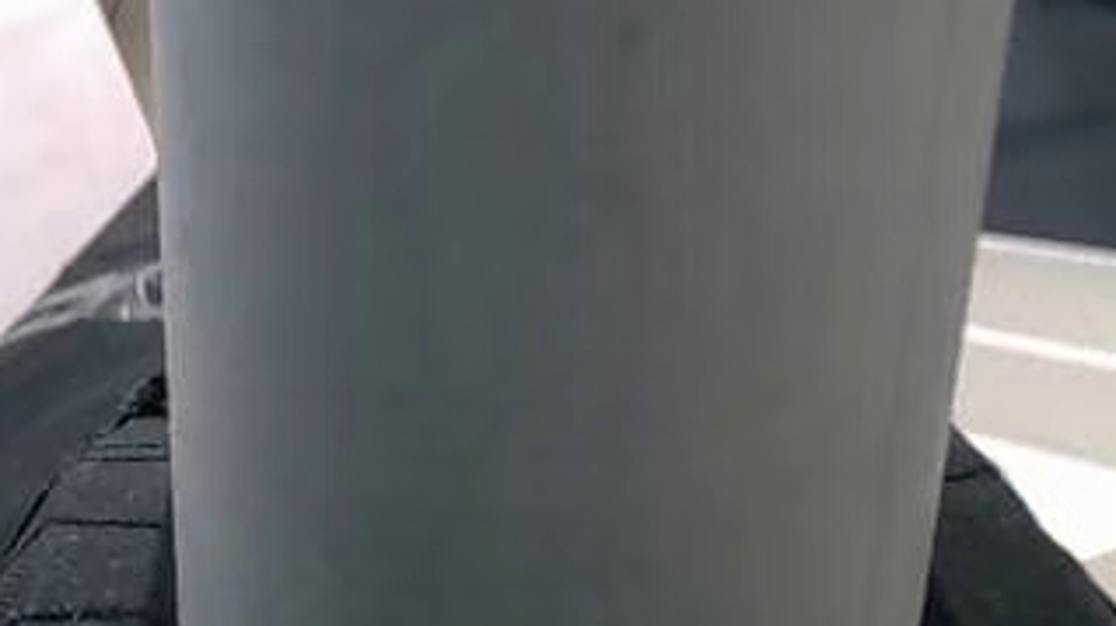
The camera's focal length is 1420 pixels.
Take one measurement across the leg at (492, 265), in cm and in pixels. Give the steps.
Real span: about 3.5 cm
Endpoints: (166, 265), (970, 265)
Span in pixels = 970 - 166 = 804 px
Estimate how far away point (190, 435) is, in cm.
6.3
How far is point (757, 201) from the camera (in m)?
0.054
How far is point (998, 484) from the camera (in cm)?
7.8
